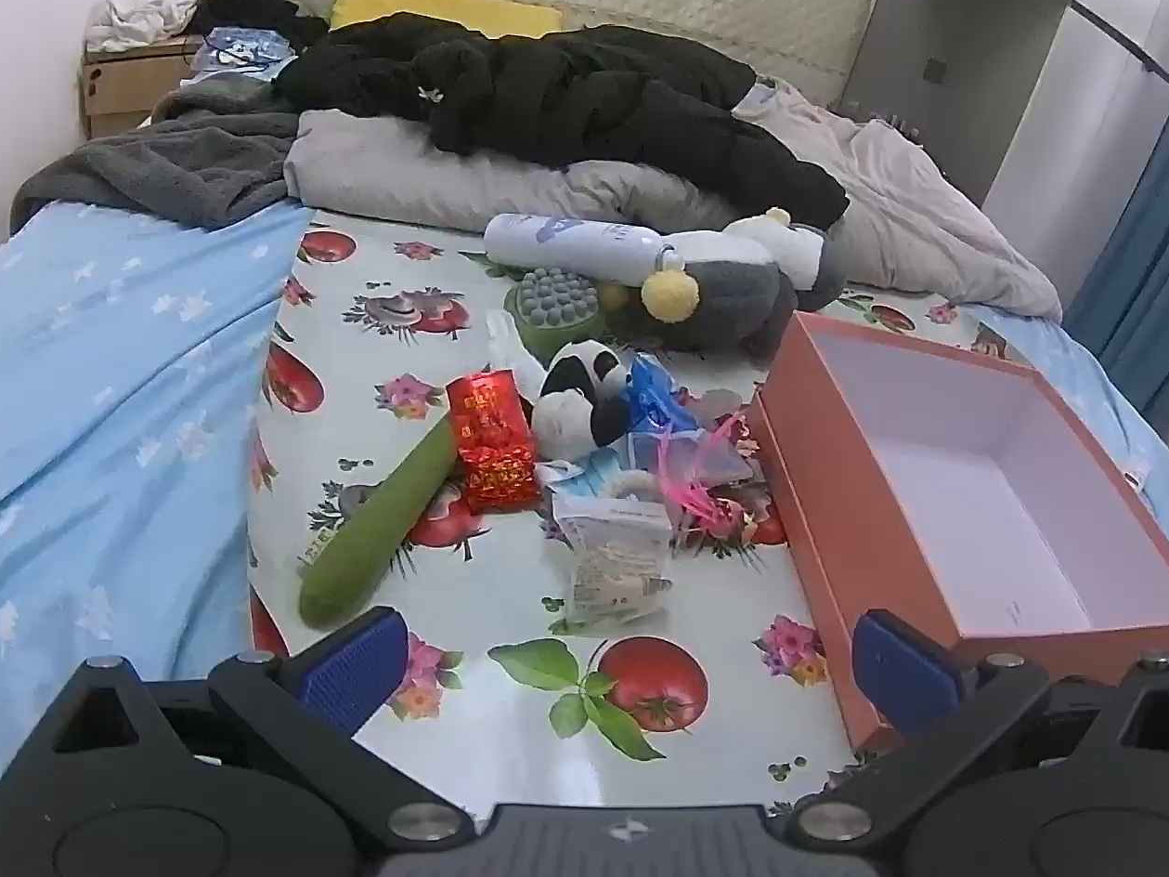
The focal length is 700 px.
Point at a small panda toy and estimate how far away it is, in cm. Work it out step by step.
Pixel: (584, 412)
Edges: (575, 342), (581, 460)
Size in pixels = √((581 - 575)² + (460 - 342)²) = 118 px
True size ≈ 9.5 cm
Depth = focal length × true size / size in pixels = 700 × 9.5 / 118 = 56.4 cm
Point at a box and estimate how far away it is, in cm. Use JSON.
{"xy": [940, 488], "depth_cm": 64.0}
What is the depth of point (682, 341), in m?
0.699
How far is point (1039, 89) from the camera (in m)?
1.704
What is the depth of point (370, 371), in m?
0.565
